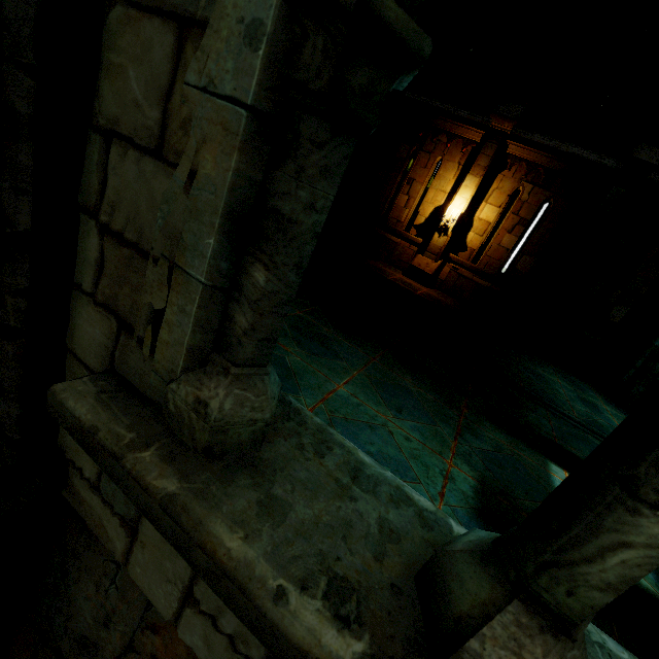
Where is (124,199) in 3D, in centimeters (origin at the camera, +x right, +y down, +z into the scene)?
(-63, -40, 101)

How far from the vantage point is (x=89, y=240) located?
1135 millimetres

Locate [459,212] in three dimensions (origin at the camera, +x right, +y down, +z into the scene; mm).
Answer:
(4308, -3866, 10898)

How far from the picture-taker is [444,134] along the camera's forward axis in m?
11.0

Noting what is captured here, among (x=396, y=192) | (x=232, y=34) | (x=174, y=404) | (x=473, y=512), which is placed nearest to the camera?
(x=232, y=34)

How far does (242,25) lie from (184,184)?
1.24 feet

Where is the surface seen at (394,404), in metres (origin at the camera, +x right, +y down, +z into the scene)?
(0.74, 0.85, 3.73)

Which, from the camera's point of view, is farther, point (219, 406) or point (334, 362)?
point (334, 362)

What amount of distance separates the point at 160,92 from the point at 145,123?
3.6 inches

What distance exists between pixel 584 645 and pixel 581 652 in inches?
0.9

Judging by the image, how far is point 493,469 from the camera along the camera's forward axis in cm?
340

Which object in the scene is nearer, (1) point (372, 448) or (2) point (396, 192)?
(1) point (372, 448)

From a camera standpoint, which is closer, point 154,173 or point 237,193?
point 237,193

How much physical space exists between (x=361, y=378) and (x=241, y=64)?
346 centimetres

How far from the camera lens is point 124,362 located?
3.84ft

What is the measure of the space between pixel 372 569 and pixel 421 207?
40.6 feet

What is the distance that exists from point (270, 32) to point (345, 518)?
4.22 feet

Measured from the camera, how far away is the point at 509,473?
3.45m

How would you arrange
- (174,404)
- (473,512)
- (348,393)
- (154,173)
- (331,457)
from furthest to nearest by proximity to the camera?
(348,393), (473,512), (331,457), (174,404), (154,173)

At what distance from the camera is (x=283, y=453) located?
1170 millimetres

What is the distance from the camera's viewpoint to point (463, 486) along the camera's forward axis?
117 inches

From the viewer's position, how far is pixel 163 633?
1.44 m

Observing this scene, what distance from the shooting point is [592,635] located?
1.04m
